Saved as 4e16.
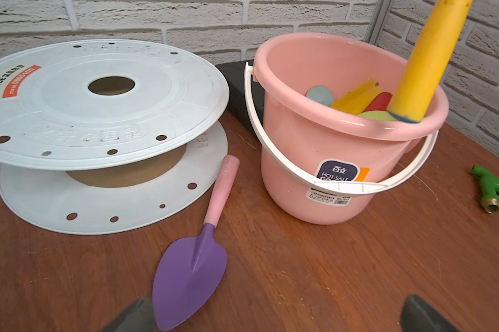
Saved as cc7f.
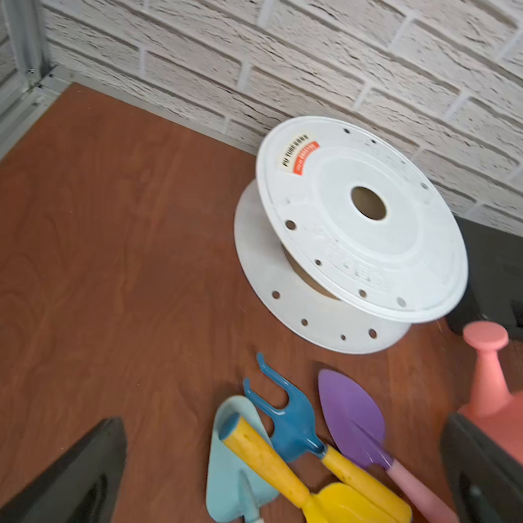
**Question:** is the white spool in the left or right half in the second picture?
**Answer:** right

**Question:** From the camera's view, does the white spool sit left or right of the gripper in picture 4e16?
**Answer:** left

